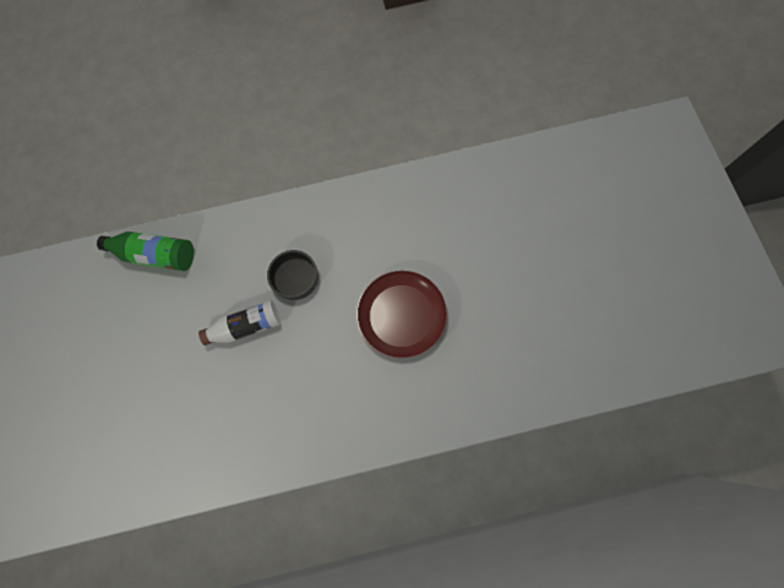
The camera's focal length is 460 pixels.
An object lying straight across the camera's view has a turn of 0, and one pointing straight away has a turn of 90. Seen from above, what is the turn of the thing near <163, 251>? 10°.
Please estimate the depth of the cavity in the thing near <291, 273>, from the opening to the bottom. 0.027 metres.
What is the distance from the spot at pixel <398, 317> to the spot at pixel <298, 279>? 0.209 metres.
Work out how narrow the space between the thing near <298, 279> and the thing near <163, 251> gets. 0.167 metres.
